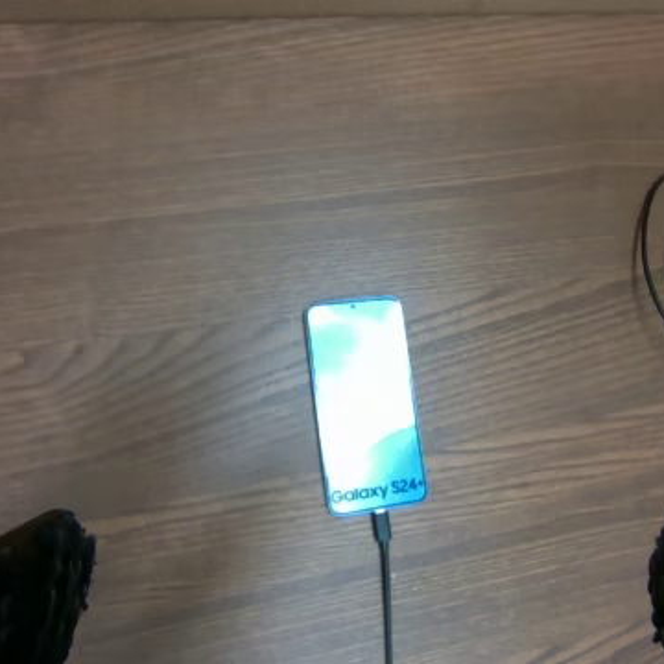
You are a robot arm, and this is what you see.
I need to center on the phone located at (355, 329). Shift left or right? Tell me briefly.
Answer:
left
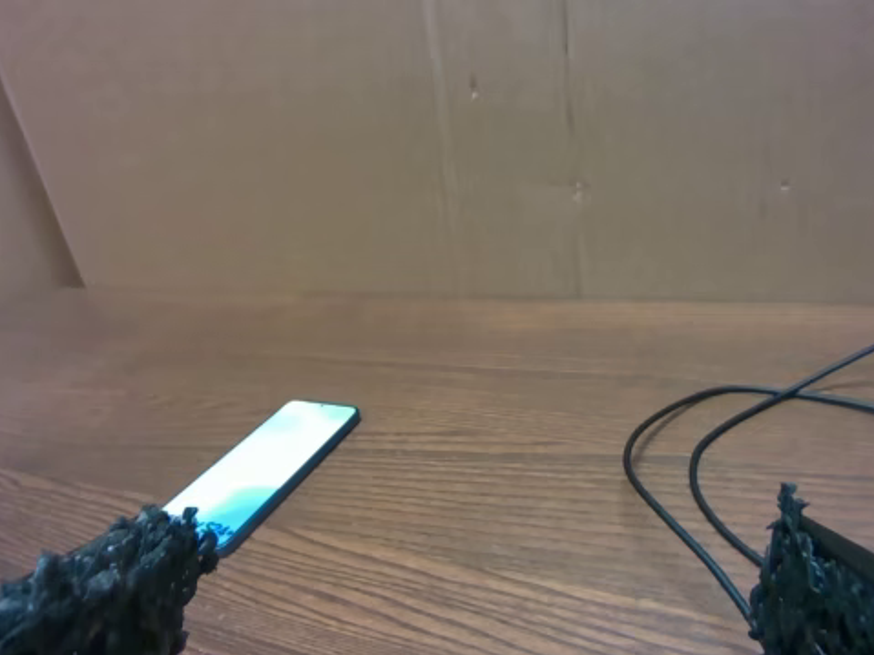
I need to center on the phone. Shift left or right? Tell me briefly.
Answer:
left
